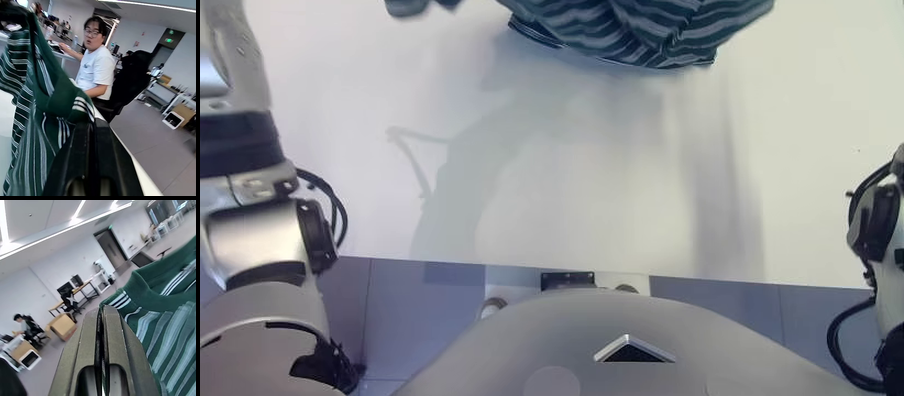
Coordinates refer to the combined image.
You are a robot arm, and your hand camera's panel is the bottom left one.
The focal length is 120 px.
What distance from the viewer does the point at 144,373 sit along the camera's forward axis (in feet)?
0.173

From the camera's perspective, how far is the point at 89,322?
75 mm

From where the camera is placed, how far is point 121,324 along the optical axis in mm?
72

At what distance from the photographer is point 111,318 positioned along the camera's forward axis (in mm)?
75

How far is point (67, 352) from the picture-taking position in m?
0.060

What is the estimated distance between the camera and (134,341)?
0.208ft
